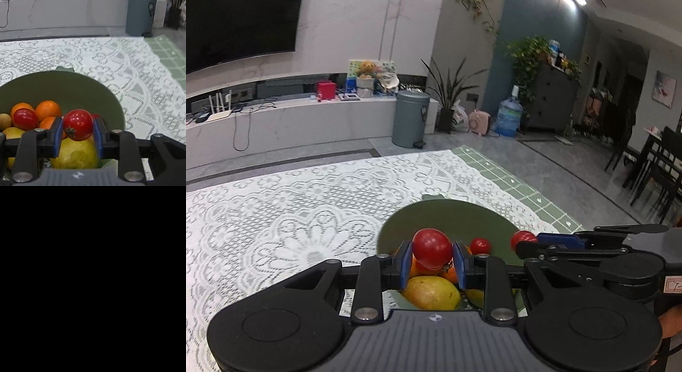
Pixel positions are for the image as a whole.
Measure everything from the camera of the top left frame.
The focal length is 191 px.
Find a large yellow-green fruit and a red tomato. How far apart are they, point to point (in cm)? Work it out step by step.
Large yellow-green fruit: pixel (75, 153), depth ≈ 21.0 cm
Red tomato: pixel (78, 125), depth ≈ 14.2 cm
Gap across the image ≈ 5.3 cm
Depth gap = 21.0 − 14.2 = 6.8 cm
Straight-line distance = √(gap across the image² + depth gap²) = √(5.3² + 6.8²) = 8.6 cm
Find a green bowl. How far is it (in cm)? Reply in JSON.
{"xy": [106, 94], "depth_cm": 27.3}
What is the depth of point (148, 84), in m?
0.409
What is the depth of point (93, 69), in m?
0.460
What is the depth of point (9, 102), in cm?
28.9
